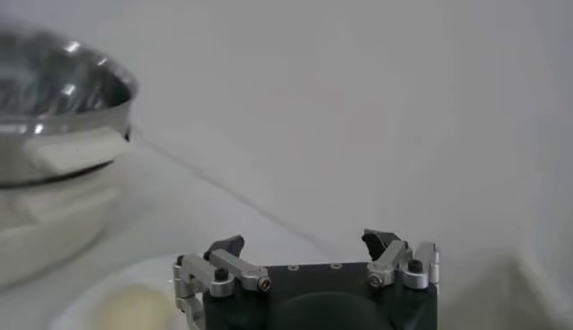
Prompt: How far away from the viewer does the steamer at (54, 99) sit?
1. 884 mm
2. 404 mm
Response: 2

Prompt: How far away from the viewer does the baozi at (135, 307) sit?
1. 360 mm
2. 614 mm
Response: 1

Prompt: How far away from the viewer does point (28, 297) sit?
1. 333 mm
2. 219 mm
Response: 1

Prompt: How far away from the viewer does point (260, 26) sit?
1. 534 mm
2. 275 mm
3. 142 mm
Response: 1

